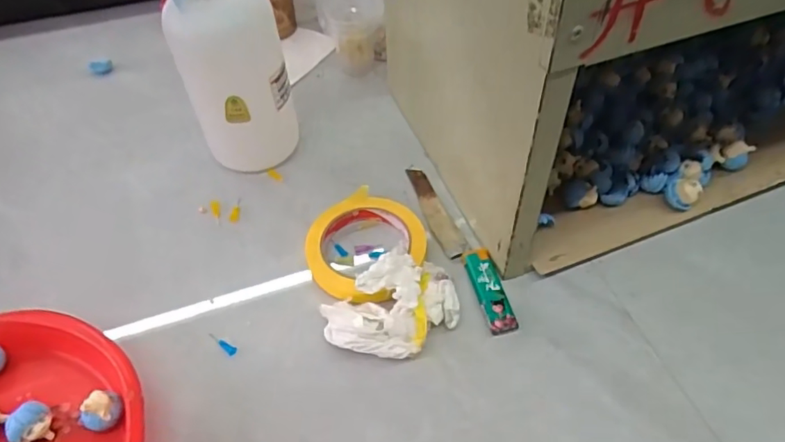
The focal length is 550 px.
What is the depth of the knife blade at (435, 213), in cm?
52.6
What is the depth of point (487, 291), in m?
0.459
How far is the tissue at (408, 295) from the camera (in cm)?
44.2
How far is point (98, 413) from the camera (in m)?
0.388
